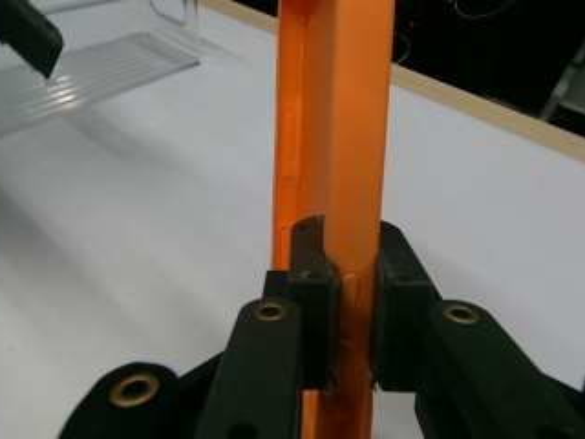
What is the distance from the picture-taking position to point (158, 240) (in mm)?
230

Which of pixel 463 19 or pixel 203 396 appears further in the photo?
pixel 463 19

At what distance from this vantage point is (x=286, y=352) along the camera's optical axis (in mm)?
58

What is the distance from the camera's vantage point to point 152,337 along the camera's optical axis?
188 mm

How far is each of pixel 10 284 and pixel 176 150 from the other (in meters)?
0.134

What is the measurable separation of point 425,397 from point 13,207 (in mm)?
258

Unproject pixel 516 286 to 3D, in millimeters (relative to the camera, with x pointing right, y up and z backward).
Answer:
(129, -38, -224)

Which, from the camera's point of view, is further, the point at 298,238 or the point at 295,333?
the point at 298,238

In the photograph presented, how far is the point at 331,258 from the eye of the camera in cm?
7.8

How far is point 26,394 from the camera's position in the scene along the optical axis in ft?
0.549

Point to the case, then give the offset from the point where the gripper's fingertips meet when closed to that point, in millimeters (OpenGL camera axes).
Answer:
[335,138], offset (-4, 21, 39)

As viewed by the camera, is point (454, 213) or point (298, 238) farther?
point (454, 213)

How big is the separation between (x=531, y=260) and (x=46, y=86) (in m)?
0.391

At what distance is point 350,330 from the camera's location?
0.080 meters

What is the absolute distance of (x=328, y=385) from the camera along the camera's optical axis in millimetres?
77

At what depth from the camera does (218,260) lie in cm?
22.3

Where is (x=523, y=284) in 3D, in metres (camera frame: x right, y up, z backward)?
(0.134, -0.038, -0.225)

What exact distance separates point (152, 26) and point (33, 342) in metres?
0.369
